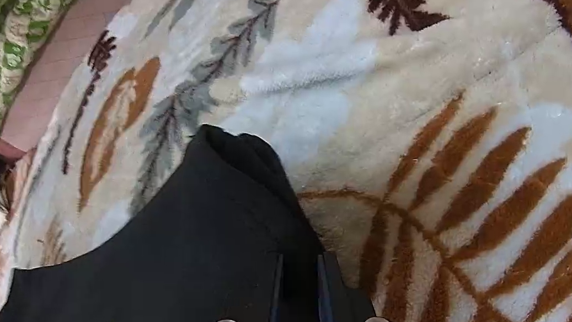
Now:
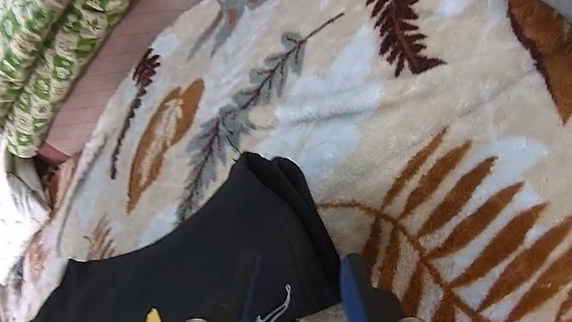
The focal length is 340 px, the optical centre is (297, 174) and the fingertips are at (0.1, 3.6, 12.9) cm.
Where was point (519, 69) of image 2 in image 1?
[543, 25]
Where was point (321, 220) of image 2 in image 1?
[304, 214]
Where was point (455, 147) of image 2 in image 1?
[476, 115]
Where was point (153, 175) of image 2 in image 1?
[104, 167]
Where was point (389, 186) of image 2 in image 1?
[393, 168]
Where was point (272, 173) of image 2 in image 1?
[241, 150]
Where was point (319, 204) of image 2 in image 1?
[300, 193]
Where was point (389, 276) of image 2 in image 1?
[402, 286]
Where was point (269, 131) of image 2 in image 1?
[234, 106]
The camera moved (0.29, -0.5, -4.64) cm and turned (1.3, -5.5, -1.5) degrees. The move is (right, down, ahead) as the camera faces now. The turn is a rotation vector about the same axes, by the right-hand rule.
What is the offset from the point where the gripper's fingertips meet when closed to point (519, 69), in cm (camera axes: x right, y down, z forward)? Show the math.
Match in image 1: (543, 25)
Lens distortion: too large to triangulate
Estimated depth ~ 15.1 cm
Right of the camera ~ 12.2 cm
Down from the camera ~ -5.8 cm
From the fingertips = (right, down, depth) - fingertips = (12.2, -5.8, 15.1) - (0.1, 3.6, 12.9) = (12.1, -9.4, 2.2) cm
Between the fingers? no
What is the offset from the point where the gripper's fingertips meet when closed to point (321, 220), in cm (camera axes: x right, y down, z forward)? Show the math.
Match in image 1: (304, 214)
Lens distortion: small
Without the rotation = (304, 214) rotated by (-1.3, 5.5, 1.5) degrees = (336, 223)
Shift in x = 336 - 321 = 15 px
Pixels from centre = 336 - 297 = 39 px
Depth = (focal length * move right - pixels from centre * move ahead) / shift = (340 * 0.29 - 39 * (-4.64)) / 15 = (98.6 - (-180.96)) / 15 = 279.56 / 15 = 18.6 cm
Right of the camera = (x - centre x) * depth / focal length = (321 - 297) * 18.6 / 340 = 1.3 cm
Down from the camera = (y - centre y) * depth / focal length = (220 - 174) * 18.6 / 340 = 2.5 cm
From the fingertips = (right, down, depth) - fingertips = (1.3, 2.5, 18.6) - (0.1, 3.6, 12.9) = (1.2, -1.1, 5.7) cm
Between the fingers? no
